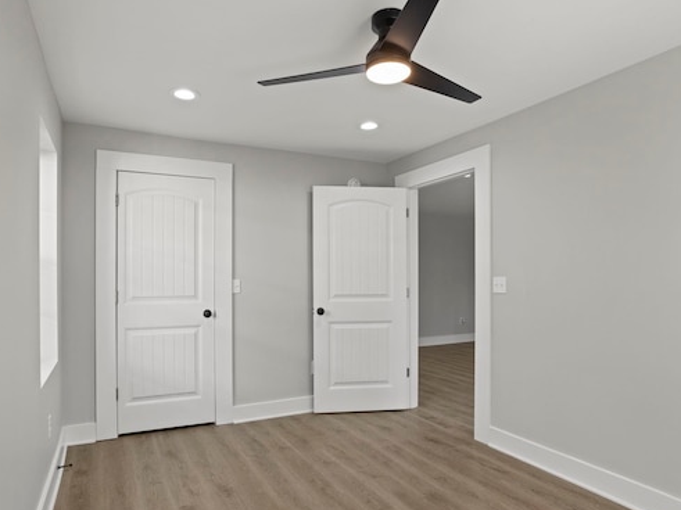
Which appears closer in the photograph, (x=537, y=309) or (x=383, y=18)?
(x=383, y=18)

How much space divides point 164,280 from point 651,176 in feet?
11.0

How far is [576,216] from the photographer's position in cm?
287

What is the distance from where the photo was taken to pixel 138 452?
303 cm

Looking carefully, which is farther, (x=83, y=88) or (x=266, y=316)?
(x=266, y=316)

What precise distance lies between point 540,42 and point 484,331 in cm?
200

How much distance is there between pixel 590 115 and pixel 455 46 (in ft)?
3.47

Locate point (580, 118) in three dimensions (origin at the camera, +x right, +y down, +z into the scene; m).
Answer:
(1.47, -0.84, 2.86)

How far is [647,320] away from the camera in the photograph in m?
2.50

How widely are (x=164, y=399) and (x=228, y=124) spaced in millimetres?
2281

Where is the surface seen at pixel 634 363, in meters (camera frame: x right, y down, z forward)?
(1.63, 0.61, 2.55)

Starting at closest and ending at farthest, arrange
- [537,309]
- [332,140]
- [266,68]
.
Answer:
[266,68] → [537,309] → [332,140]

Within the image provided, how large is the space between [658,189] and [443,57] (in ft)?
4.41

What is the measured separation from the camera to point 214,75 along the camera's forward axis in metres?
2.57

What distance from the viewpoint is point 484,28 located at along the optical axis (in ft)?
7.14

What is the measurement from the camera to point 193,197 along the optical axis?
3691 millimetres

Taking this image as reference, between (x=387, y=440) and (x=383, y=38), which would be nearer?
(x=383, y=38)

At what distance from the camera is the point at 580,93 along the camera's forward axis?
9.37 ft

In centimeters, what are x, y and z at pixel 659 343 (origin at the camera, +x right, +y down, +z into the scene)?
(169, 47, 245)

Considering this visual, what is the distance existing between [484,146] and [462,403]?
8.26 ft

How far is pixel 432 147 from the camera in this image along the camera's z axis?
4.06m

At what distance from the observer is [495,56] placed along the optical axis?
245 centimetres

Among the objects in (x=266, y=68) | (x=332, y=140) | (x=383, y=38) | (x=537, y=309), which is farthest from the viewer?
(x=332, y=140)
